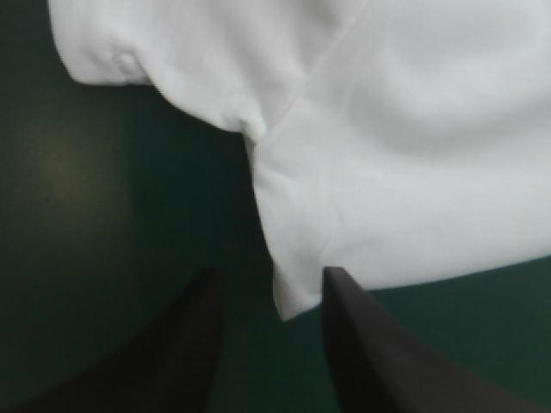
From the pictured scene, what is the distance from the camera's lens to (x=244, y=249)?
0.16 metres

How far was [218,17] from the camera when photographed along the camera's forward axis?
128 mm

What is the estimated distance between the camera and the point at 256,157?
14.0 centimetres

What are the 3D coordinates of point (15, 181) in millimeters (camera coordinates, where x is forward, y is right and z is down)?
(144, -86, -1)

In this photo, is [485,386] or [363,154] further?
[363,154]

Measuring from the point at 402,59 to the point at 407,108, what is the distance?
15 mm

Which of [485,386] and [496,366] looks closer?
[485,386]

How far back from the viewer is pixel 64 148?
14.1 centimetres

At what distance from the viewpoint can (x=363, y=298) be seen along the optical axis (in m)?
0.10

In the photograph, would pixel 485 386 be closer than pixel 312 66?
Yes

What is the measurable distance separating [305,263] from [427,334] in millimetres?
63

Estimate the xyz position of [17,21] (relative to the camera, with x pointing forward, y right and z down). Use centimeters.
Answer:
(13.3, -7.8, -5.1)

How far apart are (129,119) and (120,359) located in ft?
0.29

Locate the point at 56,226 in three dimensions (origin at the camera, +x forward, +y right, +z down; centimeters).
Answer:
(14.9, -7.5, 1.4)

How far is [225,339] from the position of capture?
0.542 feet

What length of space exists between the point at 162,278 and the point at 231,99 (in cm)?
7.1

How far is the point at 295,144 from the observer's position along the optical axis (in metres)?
0.14

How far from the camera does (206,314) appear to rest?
9.4 centimetres

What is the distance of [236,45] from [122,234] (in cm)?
7.7

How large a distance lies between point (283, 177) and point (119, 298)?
76 mm

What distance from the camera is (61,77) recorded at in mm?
137
